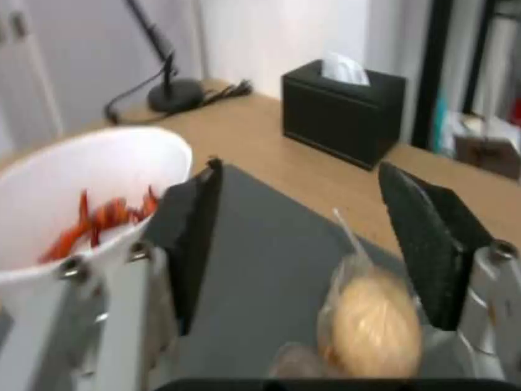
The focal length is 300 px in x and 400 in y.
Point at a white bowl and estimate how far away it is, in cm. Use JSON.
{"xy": [30, 203], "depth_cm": 36.3}
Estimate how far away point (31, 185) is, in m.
0.366
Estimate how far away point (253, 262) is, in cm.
37.2
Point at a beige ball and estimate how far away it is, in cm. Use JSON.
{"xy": [376, 330], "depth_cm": 23.5}
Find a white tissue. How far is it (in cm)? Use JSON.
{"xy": [341, 68], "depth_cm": 54.4}
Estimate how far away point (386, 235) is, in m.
0.394
